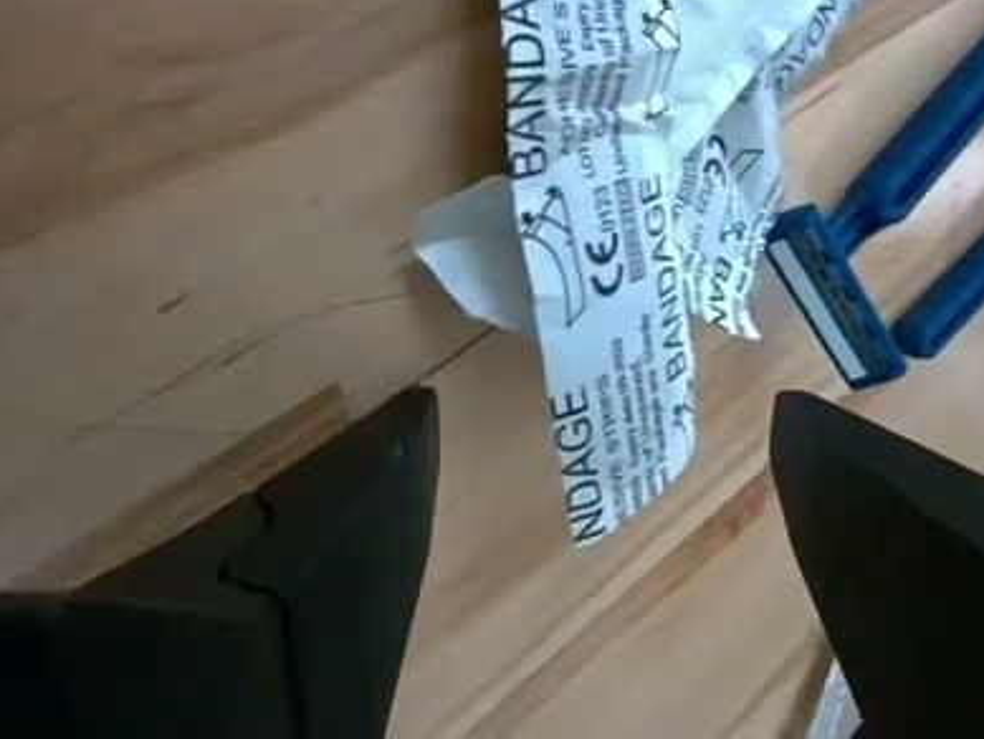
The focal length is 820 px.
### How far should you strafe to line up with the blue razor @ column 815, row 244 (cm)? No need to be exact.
right 4 centimeters

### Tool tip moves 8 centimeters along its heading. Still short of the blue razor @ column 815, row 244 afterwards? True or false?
false

